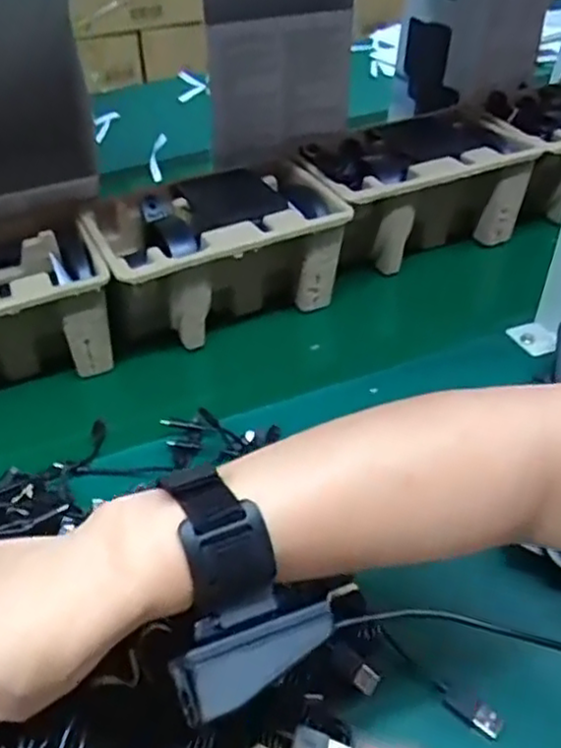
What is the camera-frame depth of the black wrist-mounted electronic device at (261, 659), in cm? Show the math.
Edge pixels: (175, 687), (331, 609)
Actual size across the view ≈ 7.2 cm
Size in the image = √((331 - 175)² + (687 - 609)²) = 174 px
Focal length ≈ 680 px
Depth = focal length · actual size / size in the image = 680 · 7.2 / 174 = 28.1 cm
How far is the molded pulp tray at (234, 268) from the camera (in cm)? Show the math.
Edge pixels: (110, 283), (353, 217)
Actual size across the view ≈ 24.3 cm
Size in the image = √((353 - 110)² + (283 - 217)²) = 252 px
Depth = focal length · actual size / size in the image = 680 · 24.3 / 252 = 65.6 cm
